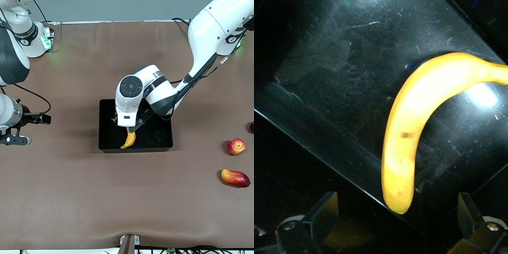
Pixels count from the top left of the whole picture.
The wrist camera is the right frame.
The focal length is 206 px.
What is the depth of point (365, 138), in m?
0.231
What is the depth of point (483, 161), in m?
0.237
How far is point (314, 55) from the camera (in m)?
0.204
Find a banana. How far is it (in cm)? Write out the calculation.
Pixel: (414, 143)
Endpoints: (381, 176), (477, 57)
Span in the image = √((477 − 381)² + (176 − 57)²) = 153 px
True span ≈ 14.0 cm
Distance = focal length × true span ÷ span in the image = 206 × 14.0 ÷ 153 = 18.8 cm
